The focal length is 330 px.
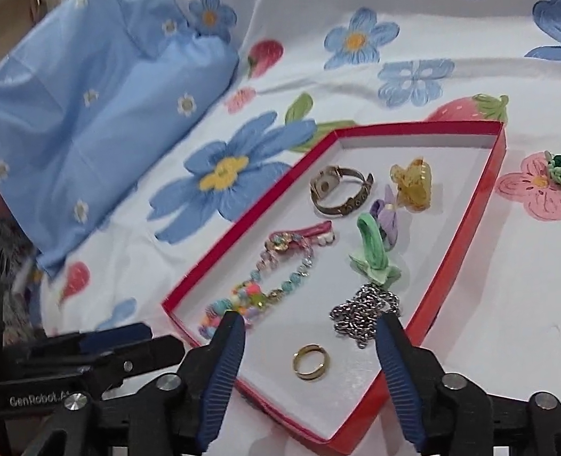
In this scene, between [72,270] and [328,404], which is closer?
[328,404]

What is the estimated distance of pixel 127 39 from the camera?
722 mm

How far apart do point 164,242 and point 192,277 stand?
125 mm

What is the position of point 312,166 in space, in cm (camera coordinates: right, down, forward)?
(3.7, -7.1, 37.4)

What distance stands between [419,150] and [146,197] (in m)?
0.456

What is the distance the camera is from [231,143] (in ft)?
1.767

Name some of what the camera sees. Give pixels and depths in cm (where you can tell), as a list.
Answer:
- ring (310, 361)
- blue pillow (86, 124): 66.8 cm
- chain (361, 312)

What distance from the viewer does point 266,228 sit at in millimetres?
335

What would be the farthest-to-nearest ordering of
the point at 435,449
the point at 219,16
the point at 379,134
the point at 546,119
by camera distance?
the point at 219,16 > the point at 379,134 > the point at 546,119 > the point at 435,449

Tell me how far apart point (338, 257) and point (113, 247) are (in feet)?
1.249

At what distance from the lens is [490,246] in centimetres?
18.5

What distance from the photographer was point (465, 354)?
0.145m

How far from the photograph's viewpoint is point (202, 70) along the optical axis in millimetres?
666

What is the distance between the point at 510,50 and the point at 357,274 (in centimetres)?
37.6

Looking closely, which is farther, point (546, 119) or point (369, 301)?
point (546, 119)

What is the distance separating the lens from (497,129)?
0.237m

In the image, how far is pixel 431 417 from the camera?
0.212ft

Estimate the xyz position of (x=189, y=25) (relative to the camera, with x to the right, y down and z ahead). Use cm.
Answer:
(-25.7, -54.3, 74.3)
